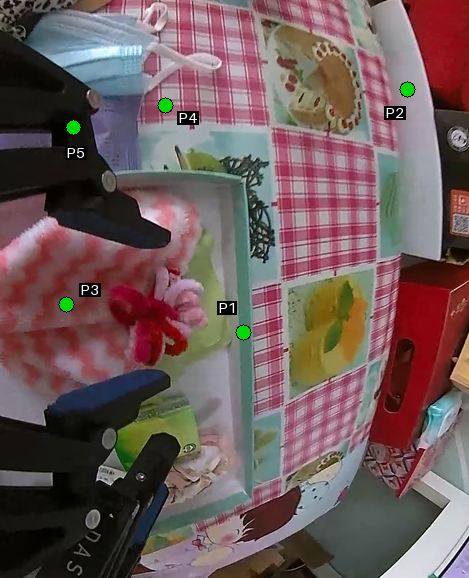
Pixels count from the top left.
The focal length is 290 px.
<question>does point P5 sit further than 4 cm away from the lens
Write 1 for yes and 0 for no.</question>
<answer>1</answer>
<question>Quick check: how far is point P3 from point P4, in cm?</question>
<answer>13.6</answer>
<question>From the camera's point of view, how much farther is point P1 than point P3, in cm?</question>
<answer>7.3</answer>
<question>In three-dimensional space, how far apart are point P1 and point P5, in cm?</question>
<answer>15.9</answer>
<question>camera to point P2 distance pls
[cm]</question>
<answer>25.1</answer>
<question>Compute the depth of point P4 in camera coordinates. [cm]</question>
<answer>15.5</answer>
